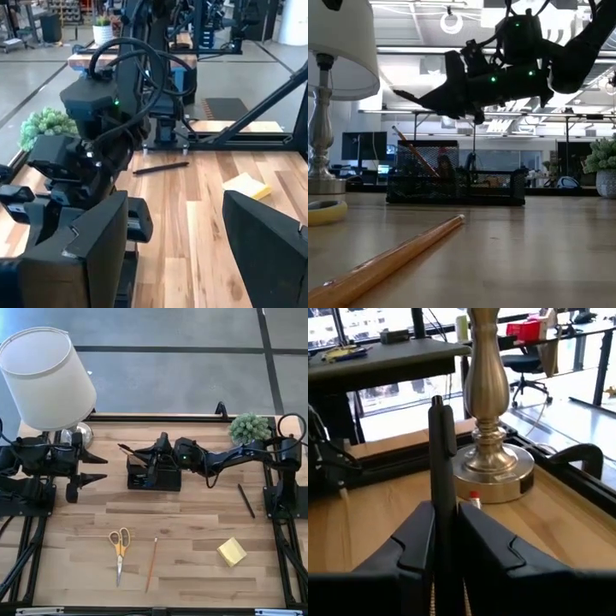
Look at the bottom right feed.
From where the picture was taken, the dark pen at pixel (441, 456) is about 113 mm away.
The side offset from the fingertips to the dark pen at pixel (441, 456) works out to 2 mm left.
